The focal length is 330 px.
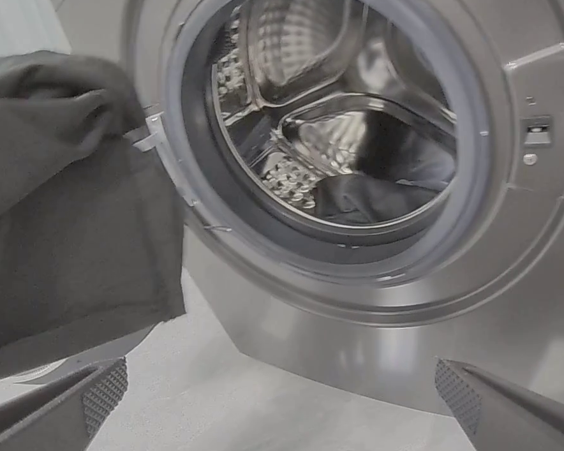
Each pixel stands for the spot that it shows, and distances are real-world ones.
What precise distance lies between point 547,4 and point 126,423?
3.033ft

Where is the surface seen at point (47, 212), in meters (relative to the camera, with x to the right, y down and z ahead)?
(-0.117, -0.005, 0.145)

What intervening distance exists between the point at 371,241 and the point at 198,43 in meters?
0.29

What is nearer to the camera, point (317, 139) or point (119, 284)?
point (119, 284)

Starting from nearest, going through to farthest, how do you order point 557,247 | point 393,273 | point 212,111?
1. point 557,247
2. point 393,273
3. point 212,111

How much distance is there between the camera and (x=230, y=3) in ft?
0.80

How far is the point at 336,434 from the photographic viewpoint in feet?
1.71

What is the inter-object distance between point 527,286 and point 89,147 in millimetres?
356

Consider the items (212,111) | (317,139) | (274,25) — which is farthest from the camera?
(317,139)

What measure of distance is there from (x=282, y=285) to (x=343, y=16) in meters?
0.42

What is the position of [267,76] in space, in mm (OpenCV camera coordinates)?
(-27, -287, 601)

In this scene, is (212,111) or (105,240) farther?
(212,111)

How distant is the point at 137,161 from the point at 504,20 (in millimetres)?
241

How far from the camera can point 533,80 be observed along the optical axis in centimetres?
17.2

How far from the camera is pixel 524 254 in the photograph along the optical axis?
248mm

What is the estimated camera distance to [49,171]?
13.3cm

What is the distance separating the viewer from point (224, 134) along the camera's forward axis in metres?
0.44

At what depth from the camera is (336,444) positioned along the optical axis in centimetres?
50.3

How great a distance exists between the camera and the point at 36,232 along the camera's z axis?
0.467 ft

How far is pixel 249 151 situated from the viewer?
0.60 meters

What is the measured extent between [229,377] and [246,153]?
47.8cm

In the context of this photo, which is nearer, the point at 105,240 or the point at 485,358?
the point at 105,240

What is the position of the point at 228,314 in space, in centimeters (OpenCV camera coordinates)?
(-9.9, 16.7, 60.7)
